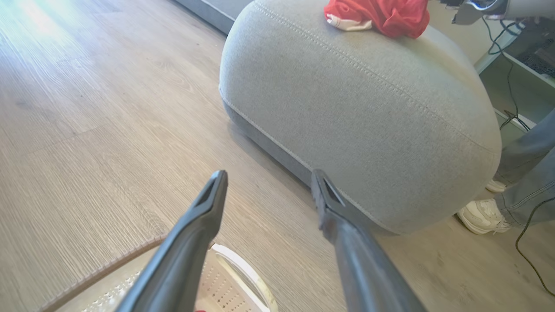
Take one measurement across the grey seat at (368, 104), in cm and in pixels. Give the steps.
Actual span ≈ 52.6 cm
Edges: (232, 26), (492, 176)
Span in pixels = √((492 - 232)² + (176 - 26)²) = 300 px
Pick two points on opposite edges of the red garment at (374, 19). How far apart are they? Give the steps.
Actual span ≈ 15.3 cm
Edges: (343, 19), (429, 19)
Span in pixels = 429 - 343 = 86 px
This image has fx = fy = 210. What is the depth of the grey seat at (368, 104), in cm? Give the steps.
Distance from the camera = focal length × actual span / span in pixels = 210 × 52.6 / 300 = 36.8 cm
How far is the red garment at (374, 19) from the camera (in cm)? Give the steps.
Distance from the camera = focal length × actual span / span in pixels = 210 × 15.3 / 86 = 37.4 cm
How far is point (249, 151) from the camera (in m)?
0.600
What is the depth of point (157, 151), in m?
0.507
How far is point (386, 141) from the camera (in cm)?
34.6
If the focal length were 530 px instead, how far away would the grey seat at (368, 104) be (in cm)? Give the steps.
Distance from the camera = focal length × actual span / span in pixels = 530 × 52.6 / 300 = 92.9 cm
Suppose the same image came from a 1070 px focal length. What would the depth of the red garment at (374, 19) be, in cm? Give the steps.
Distance from the camera = focal length × actual span / span in pixels = 1070 × 15.3 / 86 = 190.4 cm
